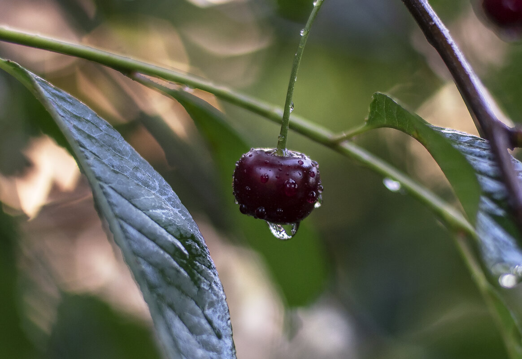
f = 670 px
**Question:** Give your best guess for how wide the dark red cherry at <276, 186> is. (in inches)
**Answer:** Close to 0.7 inches.

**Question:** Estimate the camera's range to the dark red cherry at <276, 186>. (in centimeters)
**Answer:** The camera is 13.1 centimeters from the dark red cherry at <276, 186>.

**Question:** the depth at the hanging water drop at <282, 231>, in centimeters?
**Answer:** Roughly 14.8 centimeters from the viewpoint.

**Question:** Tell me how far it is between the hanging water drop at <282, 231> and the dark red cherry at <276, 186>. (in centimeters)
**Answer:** I'd say 2.0 centimeters.

